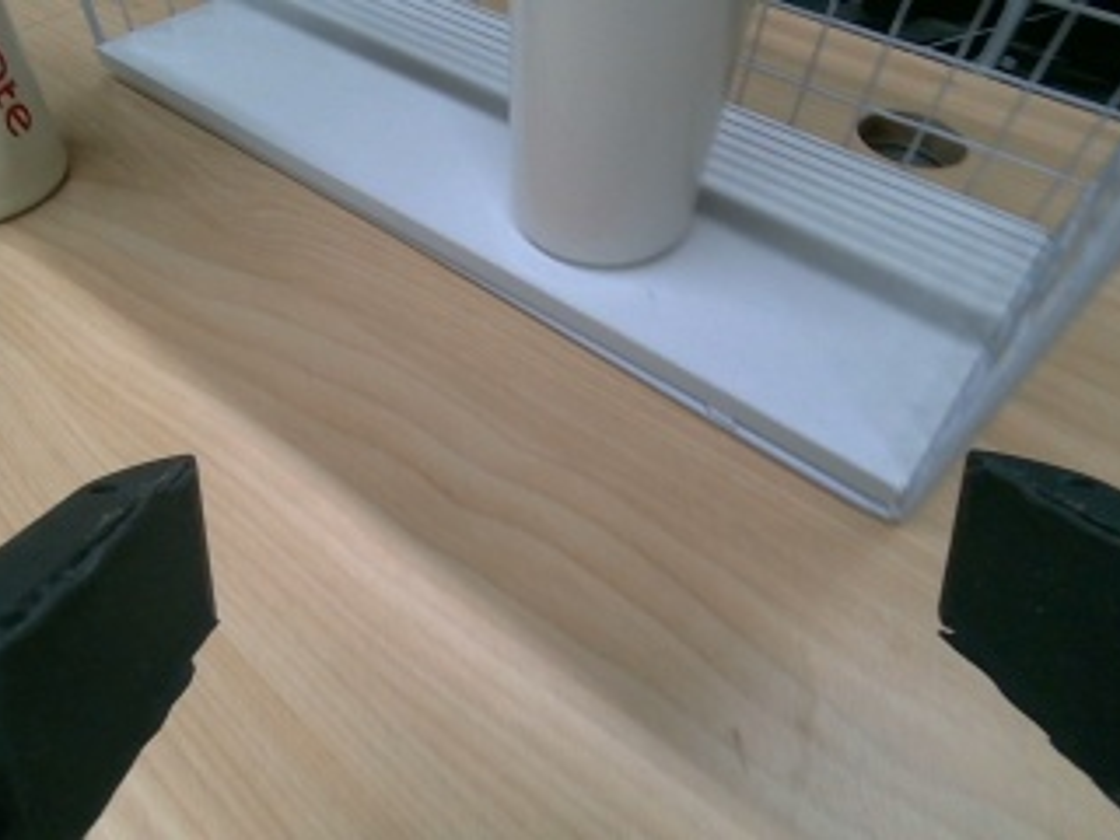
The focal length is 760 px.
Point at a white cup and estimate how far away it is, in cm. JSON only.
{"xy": [624, 61], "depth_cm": 20.1}
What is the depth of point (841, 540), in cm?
21.4
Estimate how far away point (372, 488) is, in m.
0.220
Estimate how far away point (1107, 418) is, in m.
0.245
